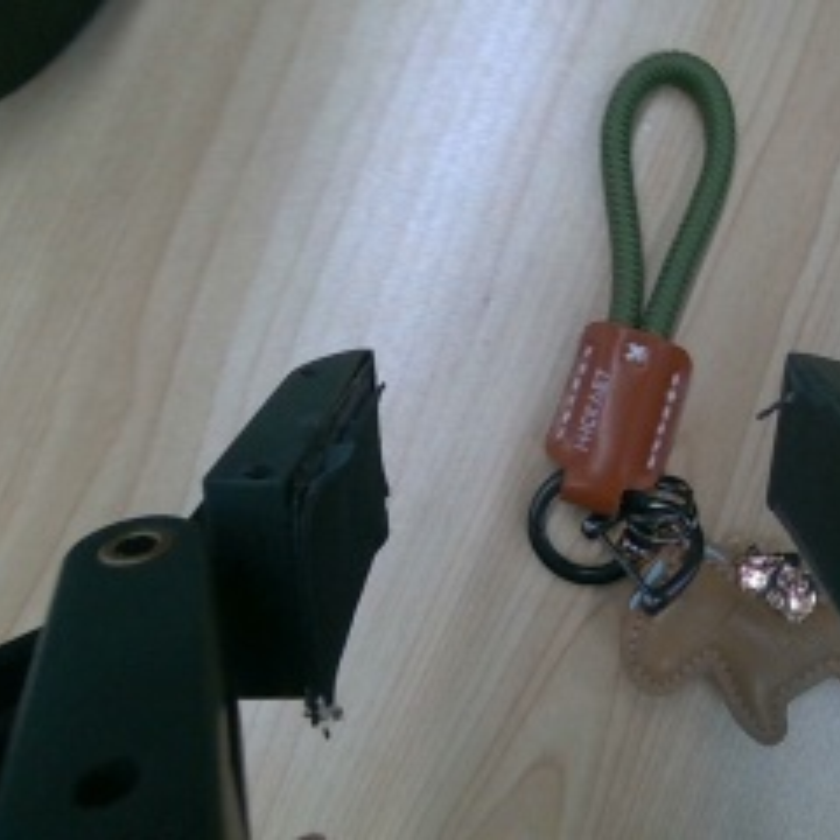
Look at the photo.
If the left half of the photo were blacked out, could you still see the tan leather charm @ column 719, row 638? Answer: yes
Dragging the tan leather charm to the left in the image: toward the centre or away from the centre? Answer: toward the centre
